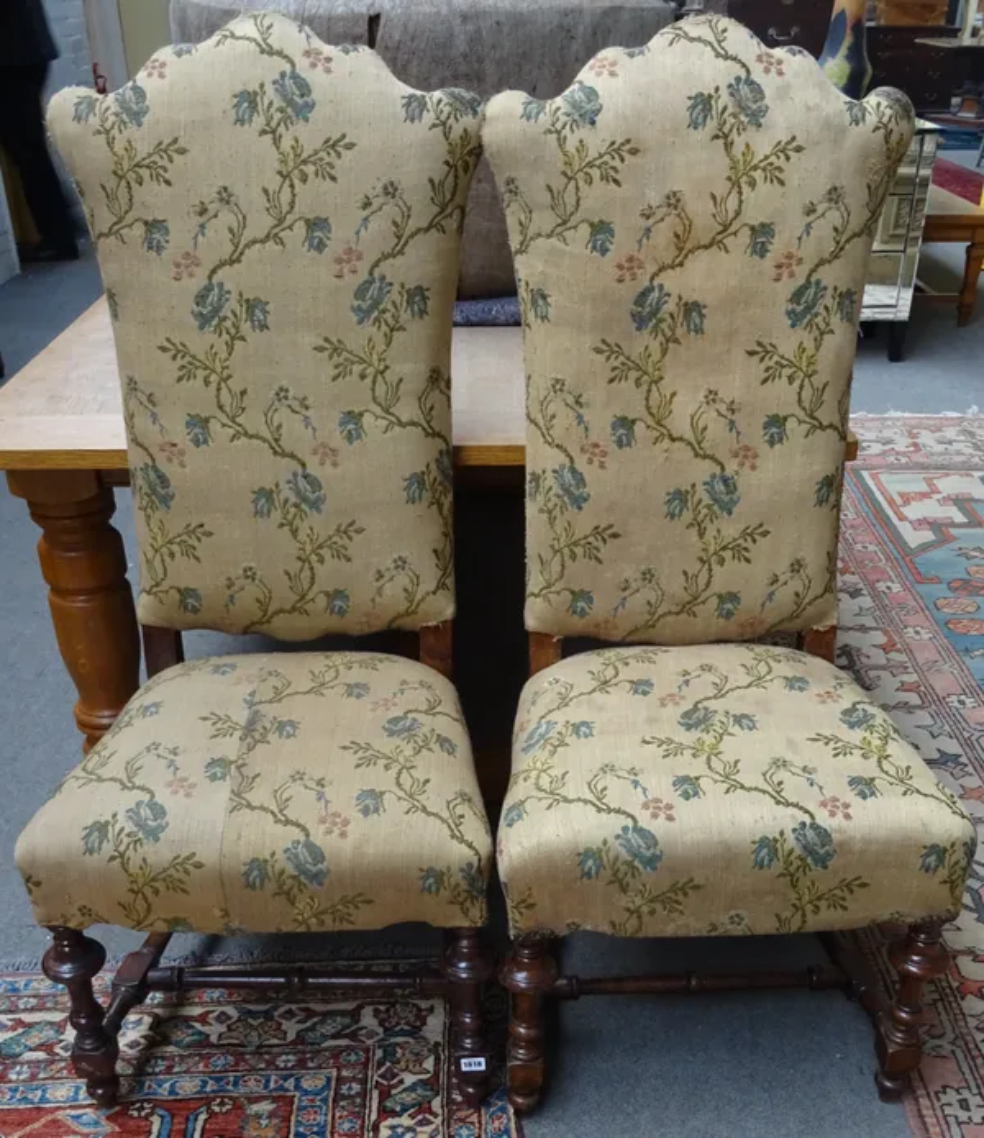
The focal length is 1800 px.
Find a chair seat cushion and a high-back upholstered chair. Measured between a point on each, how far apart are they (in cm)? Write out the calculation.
Chair seat cushion: pixel (719, 799), depth: about 198.0 cm
High-back upholstered chair: pixel (271, 515), depth: about 221.1 cm
Gap across the image: about 61.2 cm
Depth gap = 221.1 - 198.0 = 23.1 cm
Straight-line distance = sqrt(gap across the image^2 + depth gap^2) = sqrt(61.2^2 + 23.1^2) = 65.4 cm
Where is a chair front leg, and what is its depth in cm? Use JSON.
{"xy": [907, 1007], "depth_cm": 207.6}
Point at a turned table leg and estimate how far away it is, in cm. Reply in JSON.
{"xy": [86, 589], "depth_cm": 248.5}
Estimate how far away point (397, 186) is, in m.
2.07
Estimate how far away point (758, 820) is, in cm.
196.3
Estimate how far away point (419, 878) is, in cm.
197.5
